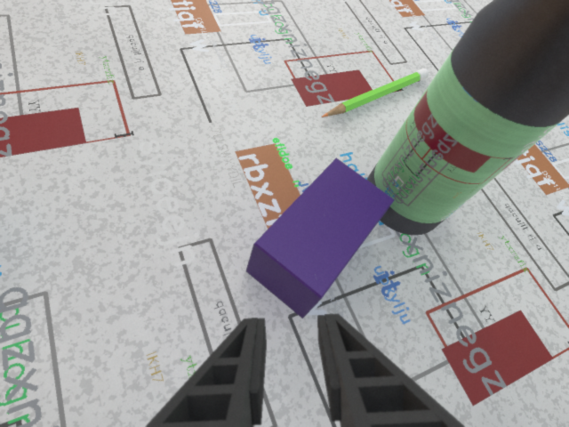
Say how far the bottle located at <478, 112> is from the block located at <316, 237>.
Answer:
7.9 centimetres
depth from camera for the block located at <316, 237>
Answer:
16.0 centimetres
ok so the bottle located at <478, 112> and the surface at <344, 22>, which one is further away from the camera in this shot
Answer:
the surface at <344, 22>
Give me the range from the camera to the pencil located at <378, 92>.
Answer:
25.7 centimetres
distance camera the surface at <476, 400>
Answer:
17.3 centimetres
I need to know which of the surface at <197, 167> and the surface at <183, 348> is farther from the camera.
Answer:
the surface at <197, 167>
